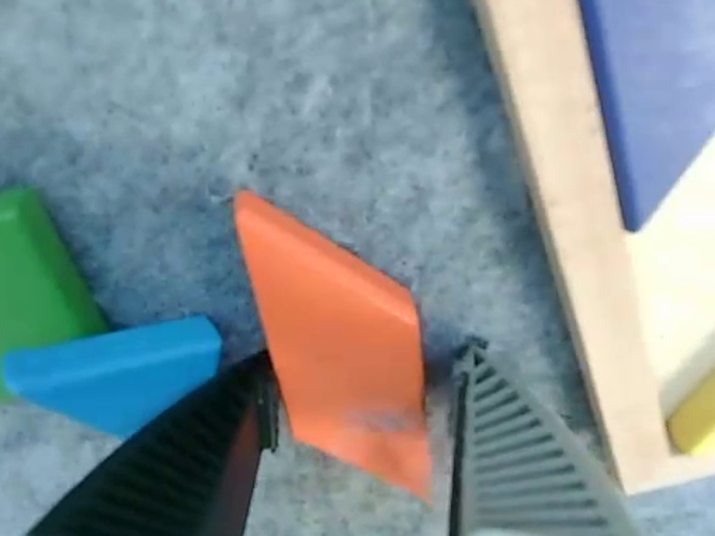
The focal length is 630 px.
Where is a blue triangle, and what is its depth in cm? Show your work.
Position in the image: (115, 380)
Endpoints: (32, 401), (217, 365)
Size in pixels = sqrt((217 - 32)**2 + (401 - 365)**2) = 188 px
Real size ~ 3.0 cm
Distance = focal length * real size / size in pixels = 630 * 3.0 / 188 = 10.1 cm
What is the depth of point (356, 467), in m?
0.135
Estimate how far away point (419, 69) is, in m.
0.090
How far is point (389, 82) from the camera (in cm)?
9.1
